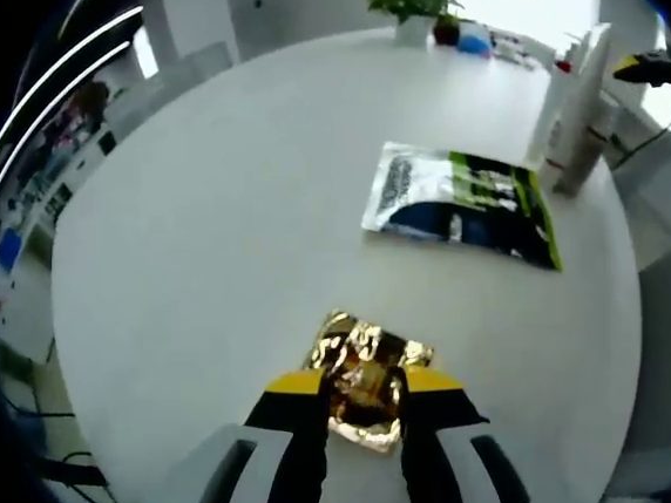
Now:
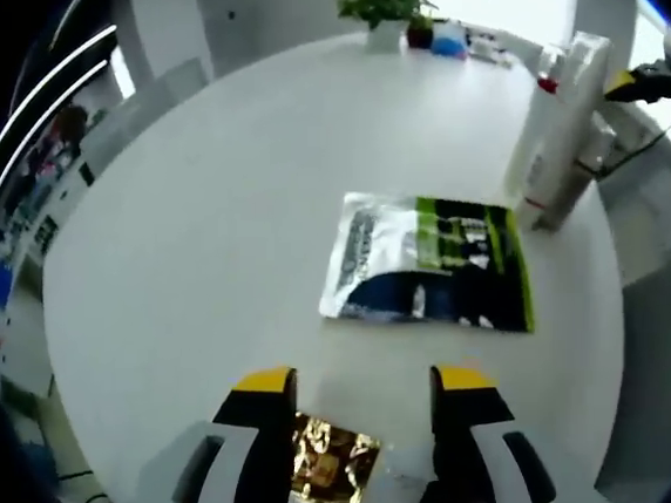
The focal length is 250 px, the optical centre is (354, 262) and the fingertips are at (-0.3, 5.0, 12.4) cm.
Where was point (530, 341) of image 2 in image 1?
[558, 280]
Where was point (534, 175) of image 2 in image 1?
[554, 139]
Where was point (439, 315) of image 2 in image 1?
[475, 242]
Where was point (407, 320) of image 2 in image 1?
[446, 242]
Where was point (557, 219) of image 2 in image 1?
[575, 185]
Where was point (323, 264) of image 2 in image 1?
[364, 191]
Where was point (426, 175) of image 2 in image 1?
[455, 139]
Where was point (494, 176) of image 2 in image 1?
[518, 147]
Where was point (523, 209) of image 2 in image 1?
[545, 171]
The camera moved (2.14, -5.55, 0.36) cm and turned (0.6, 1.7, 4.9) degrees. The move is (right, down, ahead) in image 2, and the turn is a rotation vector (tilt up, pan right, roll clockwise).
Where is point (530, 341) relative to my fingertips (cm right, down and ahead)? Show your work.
Same point in image 1: (558, 280)
Lens distortion: too large to triangulate
Estimated depth ~ 14.1 cm
Right of the camera ~ 12.8 cm
Down from the camera ~ 5.7 cm
Offset = (right, down, depth) - fingertips = (12.8, 5.7, 14.1) - (-0.3, 5.0, 12.4) = (13.1, 0.7, 1.7) cm
Between the fingers? no
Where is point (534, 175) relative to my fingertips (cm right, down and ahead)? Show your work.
Same point in image 1: (554, 139)
Lens distortion: too large to triangulate
Estimated depth ~ 15.2 cm
Right of the camera ~ 14.4 cm
Down from the camera ~ -7.0 cm
Offset = (right, down, depth) - fingertips = (14.4, -7.0, 15.2) - (-0.3, 5.0, 12.4) = (14.7, -12.0, 2.8) cm
Between the fingers? no
